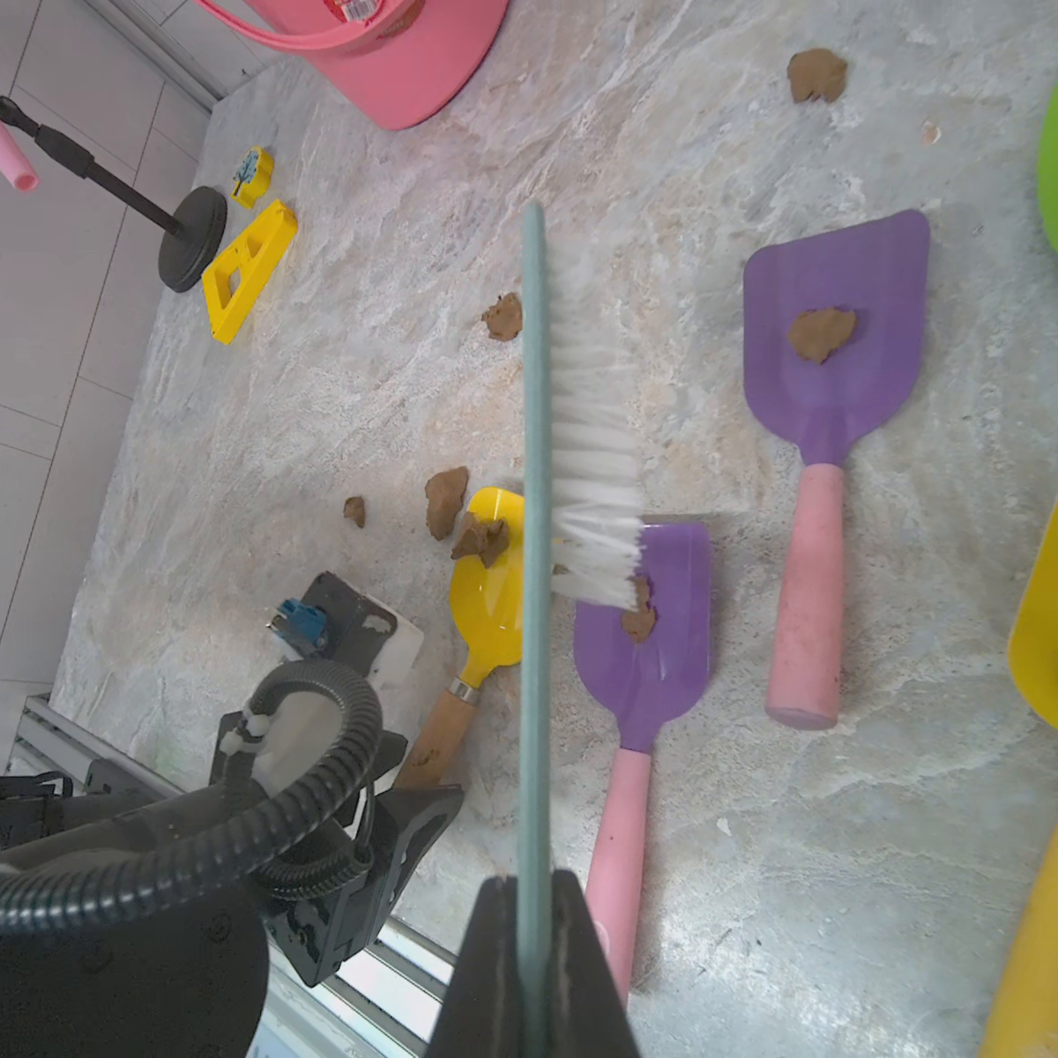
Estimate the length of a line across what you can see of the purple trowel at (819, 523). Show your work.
Real size ≈ 20.0 cm
Edges: (807, 728), (838, 230)
Size in pixels = √((838 - 807)² + (728 - 230)²) = 499 px
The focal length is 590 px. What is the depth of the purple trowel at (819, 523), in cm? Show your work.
Distance = focal length × real size / size in pixels = 590 × 20.0 / 499 = 23.6 cm
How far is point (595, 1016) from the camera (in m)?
0.064
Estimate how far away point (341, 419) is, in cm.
46.1
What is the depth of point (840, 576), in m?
0.234
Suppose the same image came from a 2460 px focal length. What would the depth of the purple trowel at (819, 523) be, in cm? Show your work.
Distance = focal length × real size / size in pixels = 2460 × 20.0 / 499 = 98.6 cm
